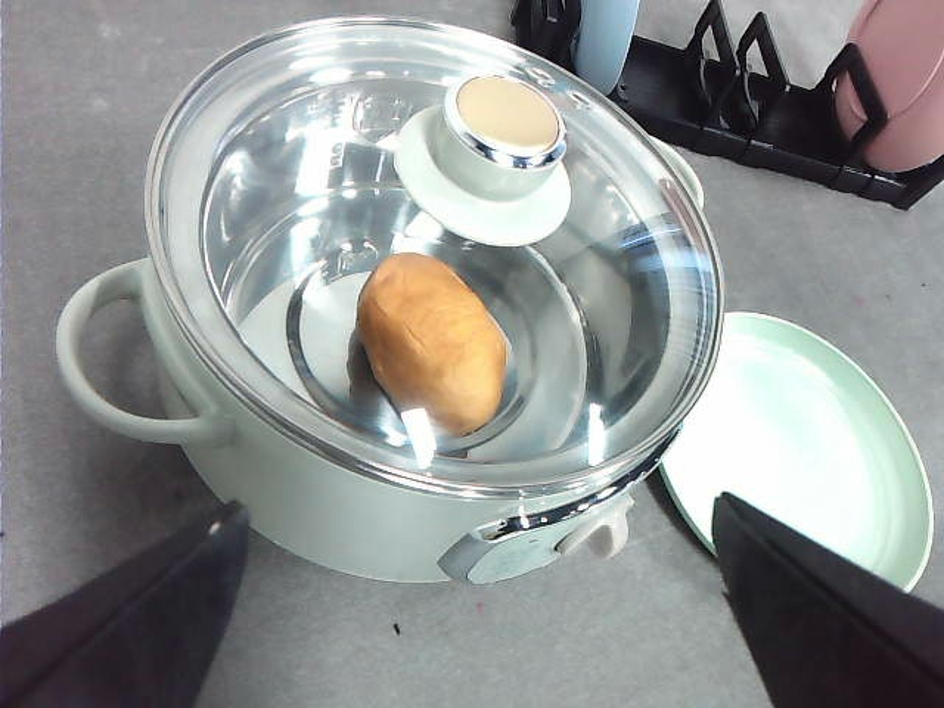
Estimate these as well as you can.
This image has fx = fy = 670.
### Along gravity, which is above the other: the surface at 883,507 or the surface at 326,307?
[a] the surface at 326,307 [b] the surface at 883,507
a

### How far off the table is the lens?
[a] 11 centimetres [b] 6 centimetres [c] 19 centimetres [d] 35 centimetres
d

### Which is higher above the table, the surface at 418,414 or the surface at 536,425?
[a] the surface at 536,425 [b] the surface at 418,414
b

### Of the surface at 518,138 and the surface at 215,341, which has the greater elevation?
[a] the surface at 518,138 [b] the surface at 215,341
a

